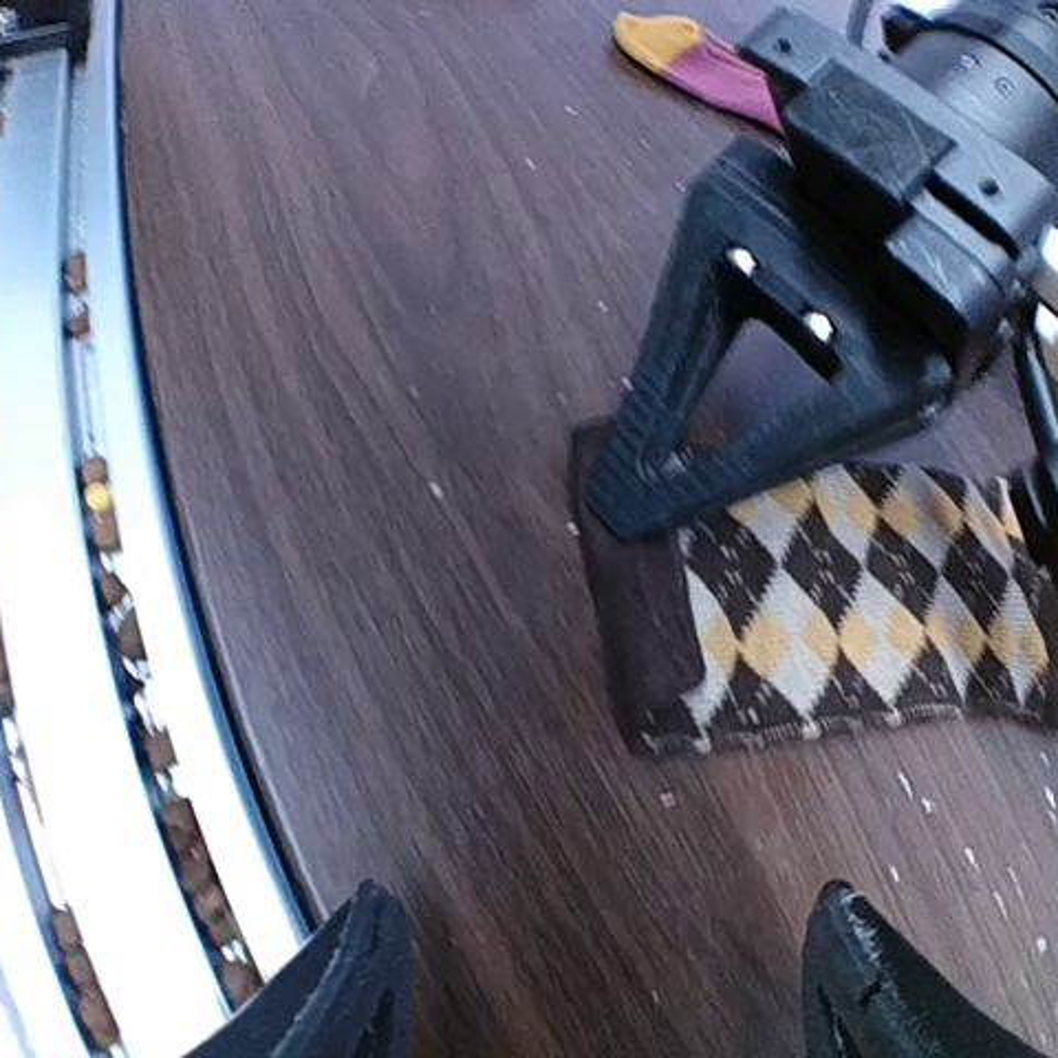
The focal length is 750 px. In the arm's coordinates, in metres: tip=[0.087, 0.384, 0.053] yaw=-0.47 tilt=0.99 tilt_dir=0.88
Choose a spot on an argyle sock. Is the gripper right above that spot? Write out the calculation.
Argyle sock: pixel (869, 607)
Where the gripper would land: (529, 926)
Error right in the image ≈ 0.085 m
Error up in the image ≈ 0.075 m
Image right, in the arm's axes = (cos(yaw), sin(yaw)) = (cos(-0.47), sin(-0.47)) = (0.892, -0.453)
Image up, in the arm's axes = (-sin(yaw), cos(yaw)) = (0.453, 0.892)
Move = error right × image right + error up × image up = 0.085 × (0.892, -0.453) + 0.075 × (0.453, 0.892) = (0.110, 0.028) m
Target = tip + move = (0.087, 0.384) + (0.110, 0.028) = (0.197, 0.412) m
Length of the move = √(0.110² + 0.028²) = 0.114 m
Lined up (within 0.02 m)? 0.114 ≥ 0.02, so no
